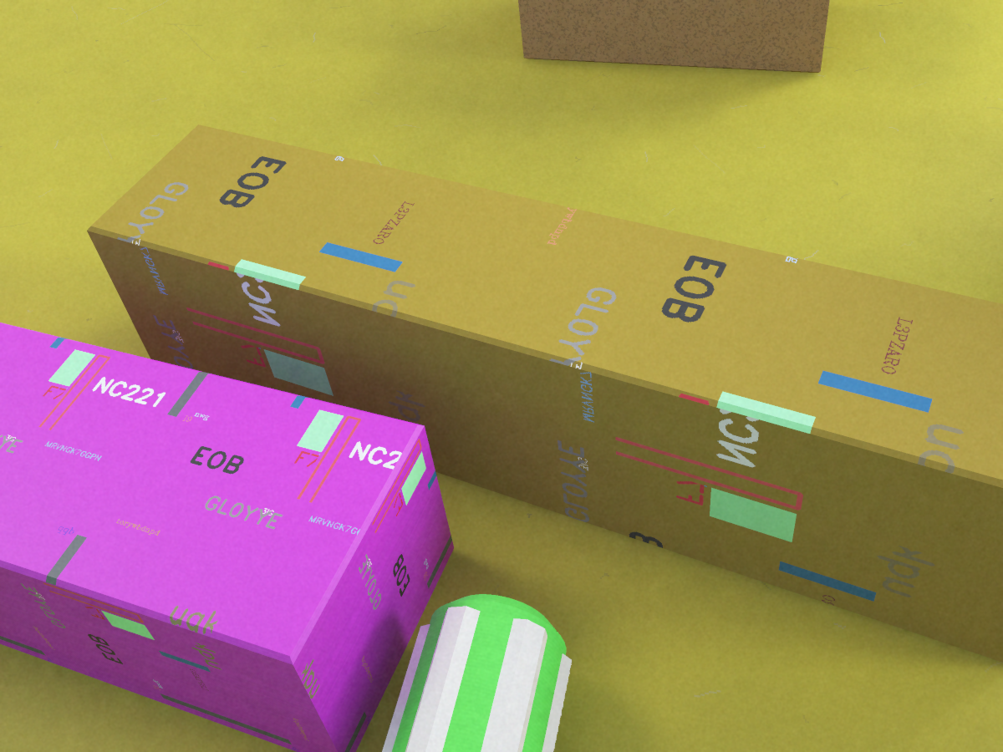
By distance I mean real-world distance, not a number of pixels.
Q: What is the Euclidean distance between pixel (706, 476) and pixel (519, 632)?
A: 0.043 metres
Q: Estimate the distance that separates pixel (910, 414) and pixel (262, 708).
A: 0.115 metres
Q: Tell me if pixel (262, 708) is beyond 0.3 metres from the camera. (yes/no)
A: no
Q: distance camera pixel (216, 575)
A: 0.171 metres
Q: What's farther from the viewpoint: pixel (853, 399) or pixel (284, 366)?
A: pixel (284, 366)
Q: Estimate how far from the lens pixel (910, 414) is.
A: 0.168 metres
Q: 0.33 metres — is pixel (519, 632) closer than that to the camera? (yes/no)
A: yes
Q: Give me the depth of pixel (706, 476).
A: 0.188 metres
